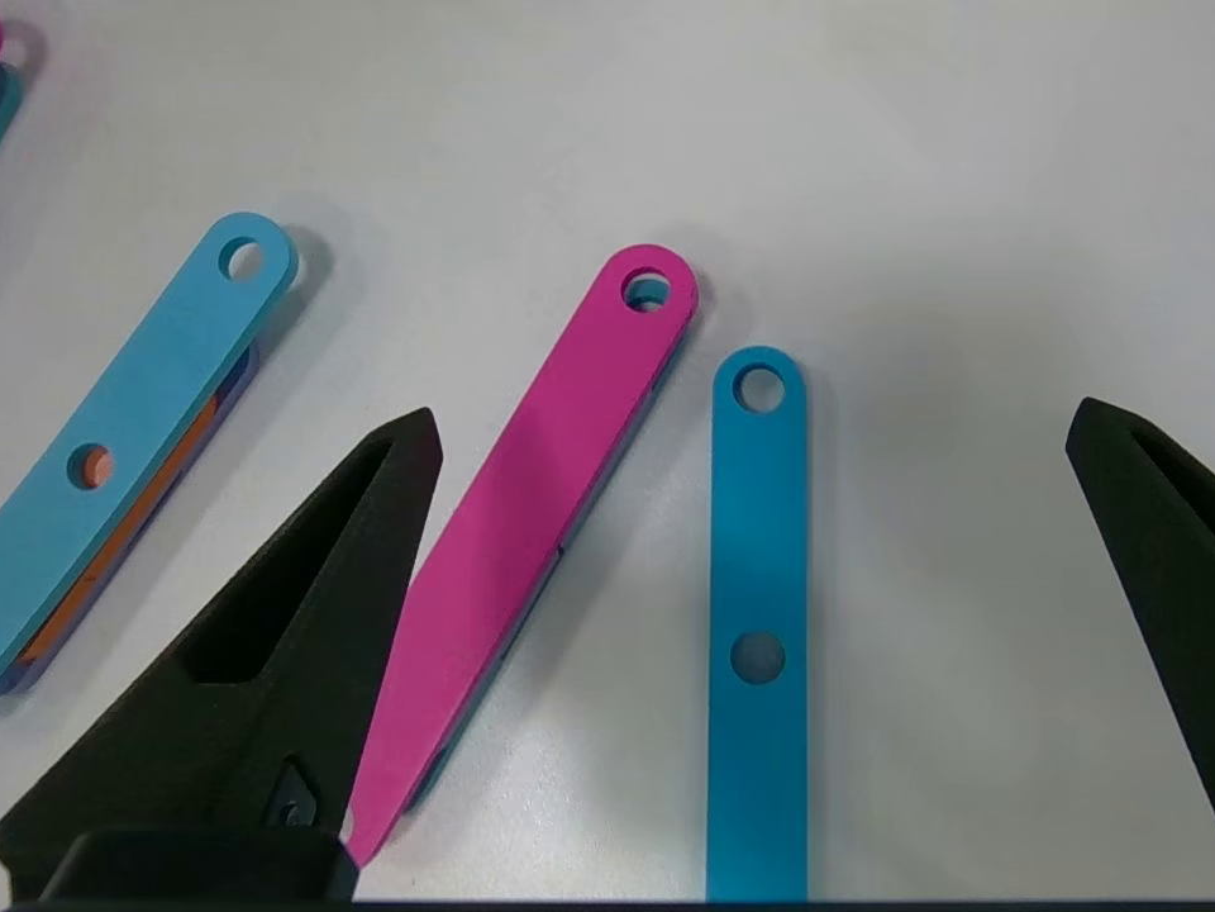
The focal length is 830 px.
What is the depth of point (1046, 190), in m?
0.17
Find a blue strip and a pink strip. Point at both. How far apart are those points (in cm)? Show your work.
Blue strip: at (756, 608), depth ≈ 15.2 cm
Pink strip: at (533, 507), depth ≈ 15.5 cm
Gap across the image ≈ 4.5 cm
Depth gap = 15.5 - 15.2 = 0.3 cm
Distance = sqrt(gap across the image^2 + depth gap^2) = sqrt(4.5^2 + 0.3^2) = 4.5 cm
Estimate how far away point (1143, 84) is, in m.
0.17
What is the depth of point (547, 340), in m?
0.17
